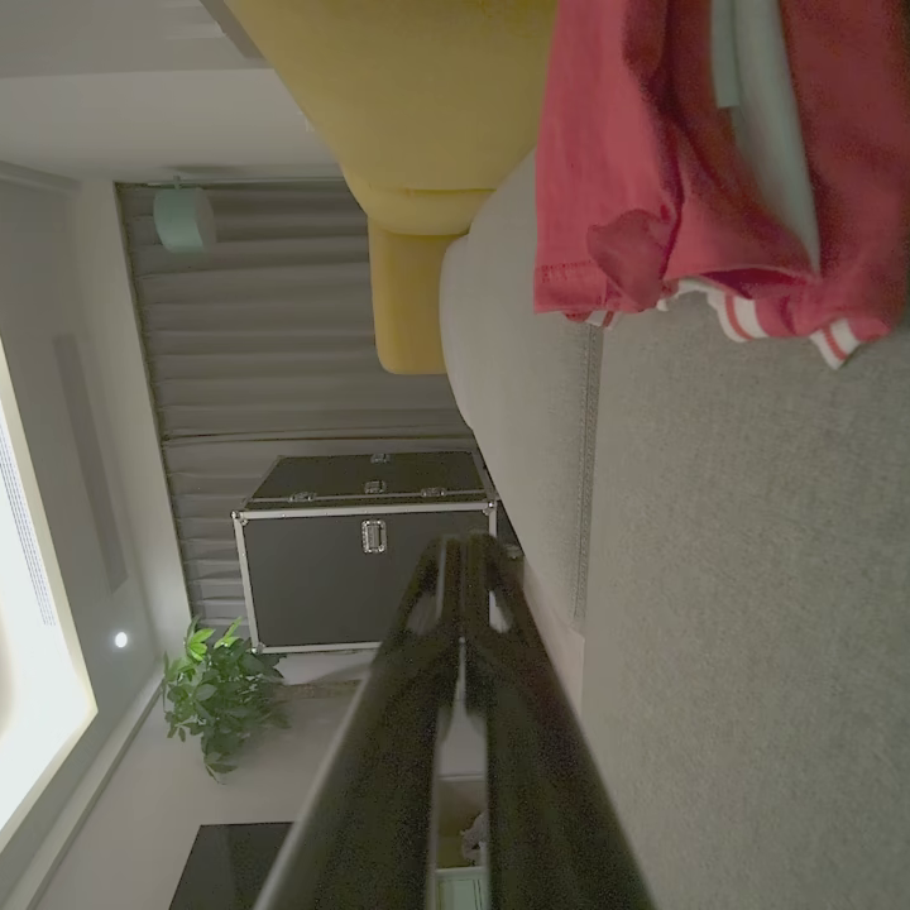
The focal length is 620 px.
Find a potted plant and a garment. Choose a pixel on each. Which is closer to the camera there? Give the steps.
Potted plant: pixel (218, 689), depth ≈ 326.6 cm
Garment: pixel (722, 163), depth ≈ 14.7 cm
Compare the depths: 14.7 < 326.6
Closer: garment
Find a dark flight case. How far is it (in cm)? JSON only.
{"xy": [367, 551], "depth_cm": 281.2}
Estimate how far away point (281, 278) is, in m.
3.457
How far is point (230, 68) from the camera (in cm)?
152.1
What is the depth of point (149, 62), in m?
1.505
